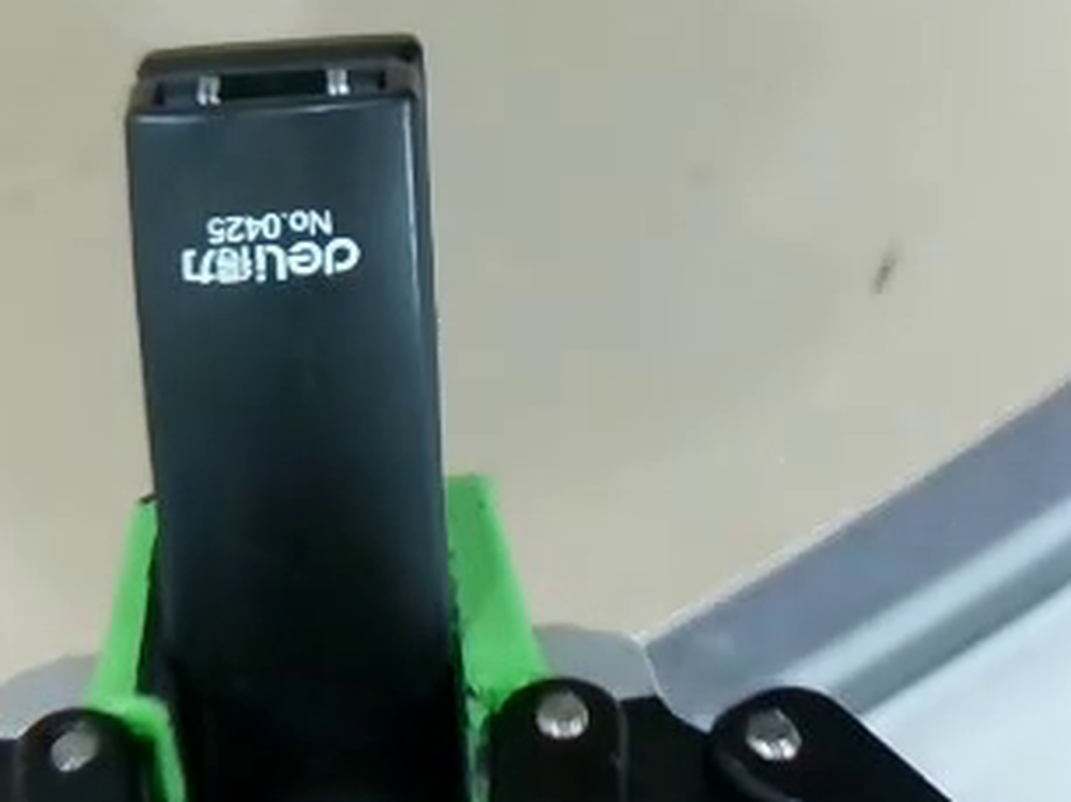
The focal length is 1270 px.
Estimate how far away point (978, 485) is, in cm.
150.0
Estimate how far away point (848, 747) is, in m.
0.098
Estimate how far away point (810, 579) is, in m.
1.516
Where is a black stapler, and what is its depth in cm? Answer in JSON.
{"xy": [292, 415], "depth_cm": 11.5}
